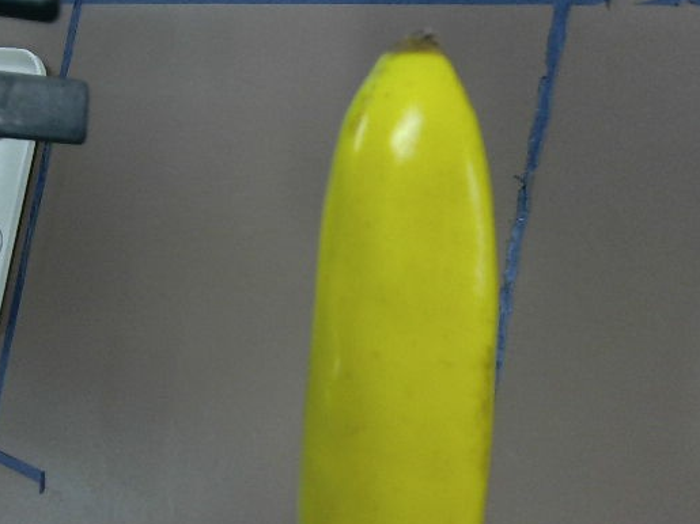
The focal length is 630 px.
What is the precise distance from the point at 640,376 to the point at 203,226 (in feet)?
0.99

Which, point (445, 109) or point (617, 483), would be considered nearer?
point (445, 109)

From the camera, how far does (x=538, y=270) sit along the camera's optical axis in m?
0.37

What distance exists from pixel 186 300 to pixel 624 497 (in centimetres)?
30.6

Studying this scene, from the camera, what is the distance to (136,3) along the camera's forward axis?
50.1cm

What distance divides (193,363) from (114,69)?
25.1 cm

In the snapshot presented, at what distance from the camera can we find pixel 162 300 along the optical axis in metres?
0.47

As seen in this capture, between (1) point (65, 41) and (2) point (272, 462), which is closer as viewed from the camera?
(2) point (272, 462)

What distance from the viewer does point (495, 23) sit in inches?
15.10

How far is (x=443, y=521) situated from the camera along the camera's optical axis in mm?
119

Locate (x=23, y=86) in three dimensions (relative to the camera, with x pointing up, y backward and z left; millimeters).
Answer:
(68, -236, 126)

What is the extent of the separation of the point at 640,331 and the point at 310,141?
23.4cm

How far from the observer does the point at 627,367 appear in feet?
1.13

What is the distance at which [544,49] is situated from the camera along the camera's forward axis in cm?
37.2

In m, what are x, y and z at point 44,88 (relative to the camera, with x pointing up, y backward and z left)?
(0.068, -0.239, 0.120)

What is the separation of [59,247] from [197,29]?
214 mm

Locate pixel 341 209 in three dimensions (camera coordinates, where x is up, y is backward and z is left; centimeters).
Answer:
(1.0, -12.4, 0.2)

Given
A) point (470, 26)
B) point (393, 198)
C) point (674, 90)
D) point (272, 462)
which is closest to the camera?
point (393, 198)

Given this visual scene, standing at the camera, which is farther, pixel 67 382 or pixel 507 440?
pixel 67 382

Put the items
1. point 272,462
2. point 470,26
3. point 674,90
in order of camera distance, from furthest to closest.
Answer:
point 272,462
point 470,26
point 674,90

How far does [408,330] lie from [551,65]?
0.30 m

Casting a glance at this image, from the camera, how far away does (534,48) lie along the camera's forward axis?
0.37 metres

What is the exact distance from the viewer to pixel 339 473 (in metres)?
0.12
